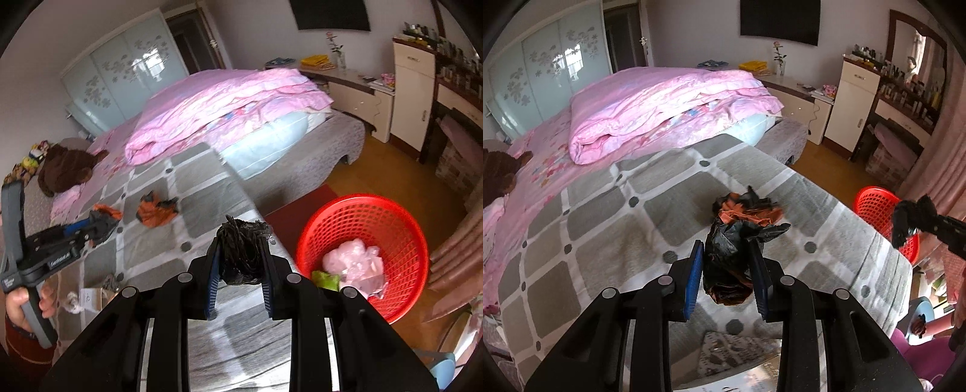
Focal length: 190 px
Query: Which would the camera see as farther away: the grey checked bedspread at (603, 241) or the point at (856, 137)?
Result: The point at (856, 137).
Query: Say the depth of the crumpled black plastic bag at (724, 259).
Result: Approximately 4.1 in.
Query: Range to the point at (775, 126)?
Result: Approximately 38.1 in.
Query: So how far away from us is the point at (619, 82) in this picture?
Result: Approximately 38.2 in.
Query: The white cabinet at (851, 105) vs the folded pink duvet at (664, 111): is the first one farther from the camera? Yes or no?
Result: Yes.
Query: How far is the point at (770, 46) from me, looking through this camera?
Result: Approximately 54.9 in.
